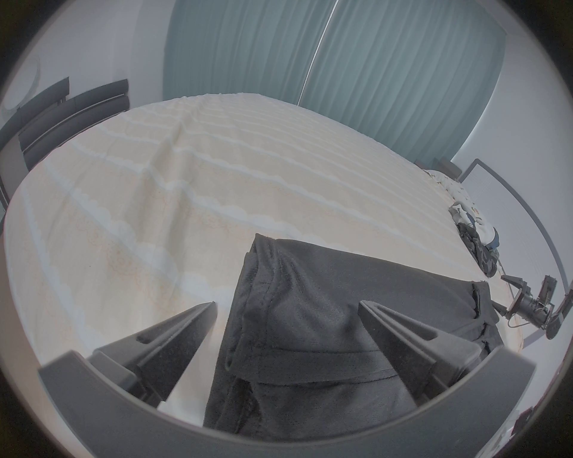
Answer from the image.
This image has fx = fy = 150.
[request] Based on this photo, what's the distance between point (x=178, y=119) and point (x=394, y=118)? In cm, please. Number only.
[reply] 165.3
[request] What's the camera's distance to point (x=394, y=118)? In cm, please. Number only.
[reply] 104.8
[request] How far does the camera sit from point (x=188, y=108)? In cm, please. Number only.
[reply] 32.9
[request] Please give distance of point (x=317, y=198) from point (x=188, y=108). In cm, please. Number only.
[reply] 46.4
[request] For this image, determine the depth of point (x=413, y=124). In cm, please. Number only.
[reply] 101.4
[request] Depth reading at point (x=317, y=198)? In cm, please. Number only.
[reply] 20.2
